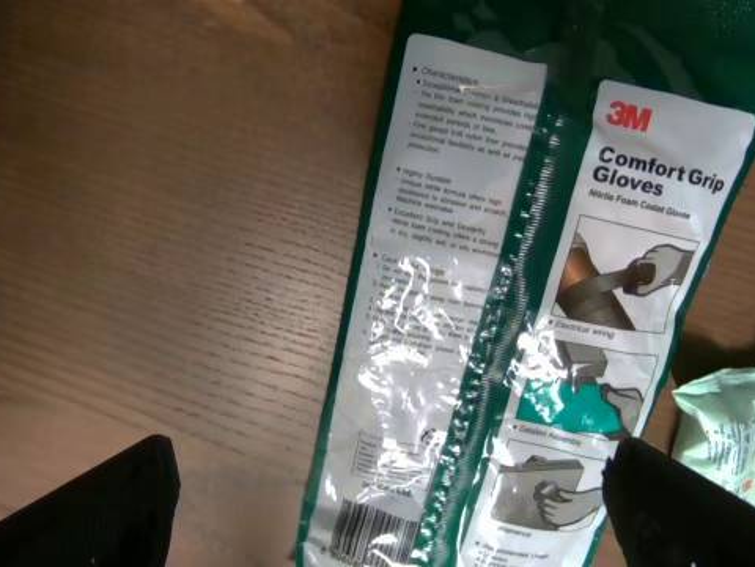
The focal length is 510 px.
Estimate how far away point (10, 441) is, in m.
0.242
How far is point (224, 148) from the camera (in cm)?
20.0
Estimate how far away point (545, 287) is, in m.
0.191
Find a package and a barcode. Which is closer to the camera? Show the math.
Package: at (578, 112), depth ~ 17.7 cm
Barcode: at (371, 536), depth ~ 22.9 cm
Compare the depths: 17.7 < 22.9
Closer: package
